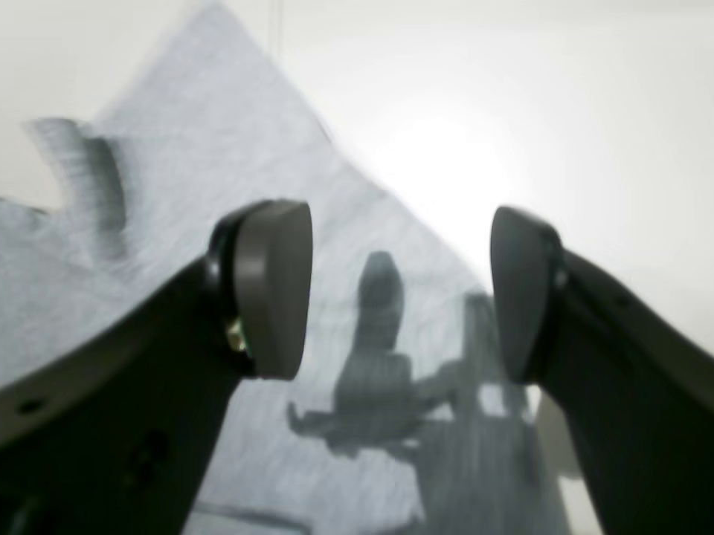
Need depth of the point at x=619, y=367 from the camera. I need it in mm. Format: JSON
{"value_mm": 61}
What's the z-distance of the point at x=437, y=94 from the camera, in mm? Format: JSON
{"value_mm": 204}
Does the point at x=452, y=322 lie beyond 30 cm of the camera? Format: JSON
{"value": false}
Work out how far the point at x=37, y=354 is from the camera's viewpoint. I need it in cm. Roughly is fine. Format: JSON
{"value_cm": 26}
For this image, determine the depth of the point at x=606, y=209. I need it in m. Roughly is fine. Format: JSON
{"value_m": 0.18}
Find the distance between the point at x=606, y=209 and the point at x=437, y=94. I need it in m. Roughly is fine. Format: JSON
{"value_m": 0.10}
